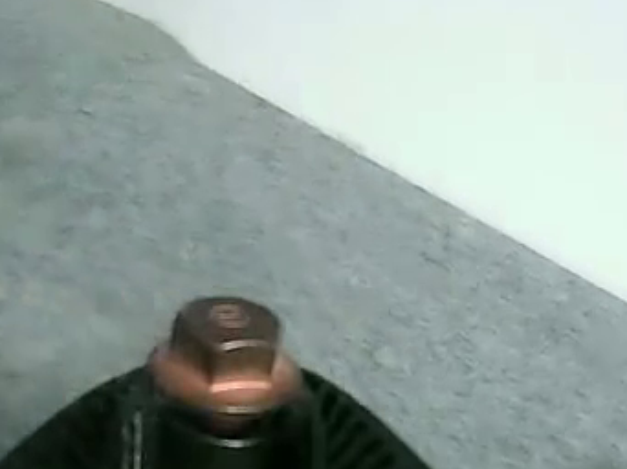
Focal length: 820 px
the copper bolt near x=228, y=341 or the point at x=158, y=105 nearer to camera The copper bolt near x=228, y=341.
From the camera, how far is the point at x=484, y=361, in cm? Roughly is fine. 36 cm.
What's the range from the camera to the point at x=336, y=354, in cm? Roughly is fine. 33 cm.
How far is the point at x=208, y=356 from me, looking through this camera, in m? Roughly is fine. 0.11 m.
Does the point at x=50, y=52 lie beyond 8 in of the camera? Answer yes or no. Yes.
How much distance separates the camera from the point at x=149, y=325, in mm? 307 mm.
